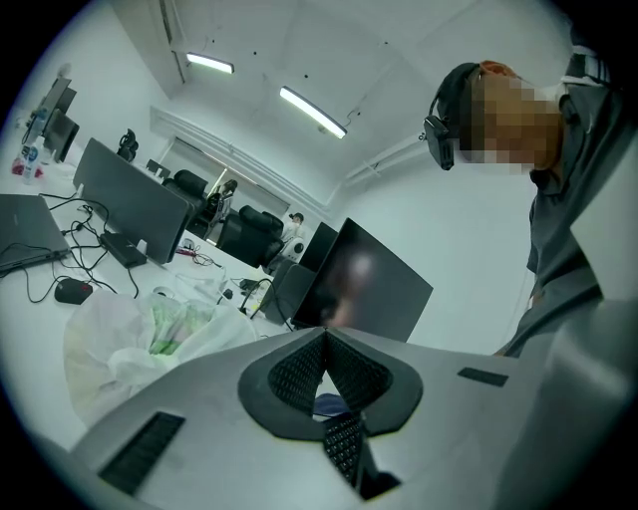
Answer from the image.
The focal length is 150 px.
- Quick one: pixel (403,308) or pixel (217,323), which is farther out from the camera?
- Pixel (403,308).
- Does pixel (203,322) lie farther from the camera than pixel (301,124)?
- No.
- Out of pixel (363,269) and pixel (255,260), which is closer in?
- Pixel (363,269).
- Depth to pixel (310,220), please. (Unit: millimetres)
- 3111 millimeters.
